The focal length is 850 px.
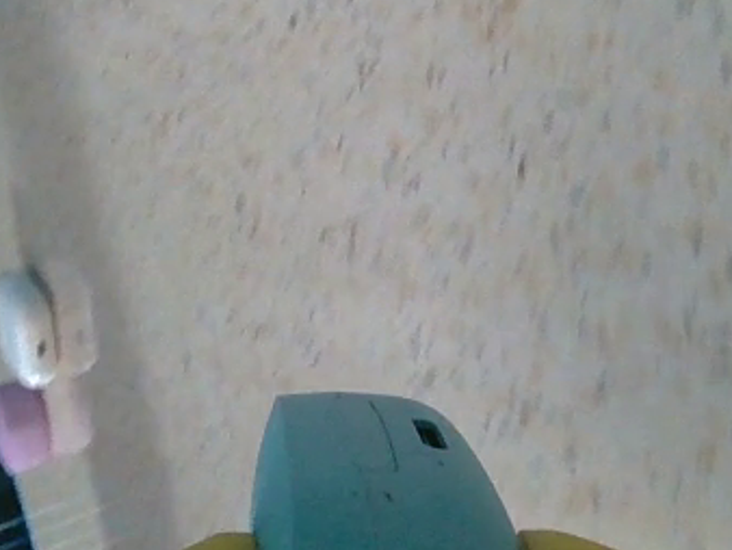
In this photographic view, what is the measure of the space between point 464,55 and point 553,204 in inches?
1.31

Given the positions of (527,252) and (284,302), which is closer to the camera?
(527,252)

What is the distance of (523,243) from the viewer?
0.158 meters

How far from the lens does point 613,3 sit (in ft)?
0.424

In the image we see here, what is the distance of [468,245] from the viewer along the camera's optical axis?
0.171m

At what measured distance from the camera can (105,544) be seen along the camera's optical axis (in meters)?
0.481

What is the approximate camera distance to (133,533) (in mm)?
429

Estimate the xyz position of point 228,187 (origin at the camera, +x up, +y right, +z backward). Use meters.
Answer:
(0.026, -0.040, -0.249)

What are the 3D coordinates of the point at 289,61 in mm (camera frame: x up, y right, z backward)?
(52, -19, -206)

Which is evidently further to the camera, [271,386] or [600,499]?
[271,386]

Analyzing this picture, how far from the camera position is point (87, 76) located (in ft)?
1.050

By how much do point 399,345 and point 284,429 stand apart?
10.4 centimetres

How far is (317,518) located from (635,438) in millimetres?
84

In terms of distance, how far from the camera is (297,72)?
20.5cm

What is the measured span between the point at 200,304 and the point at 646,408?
0.177 m

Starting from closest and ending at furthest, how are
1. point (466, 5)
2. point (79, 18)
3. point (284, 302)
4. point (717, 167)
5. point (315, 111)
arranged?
point (717, 167)
point (466, 5)
point (315, 111)
point (284, 302)
point (79, 18)

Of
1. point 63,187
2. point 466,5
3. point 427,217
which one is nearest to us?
point 466,5

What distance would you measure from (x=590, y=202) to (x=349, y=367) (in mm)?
95

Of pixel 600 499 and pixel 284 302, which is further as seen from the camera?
pixel 284 302

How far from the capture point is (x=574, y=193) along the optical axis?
5.70 inches

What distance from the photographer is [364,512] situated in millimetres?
83

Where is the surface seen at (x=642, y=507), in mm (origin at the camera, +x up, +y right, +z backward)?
(-42, 49, -150)

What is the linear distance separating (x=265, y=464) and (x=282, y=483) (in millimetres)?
10
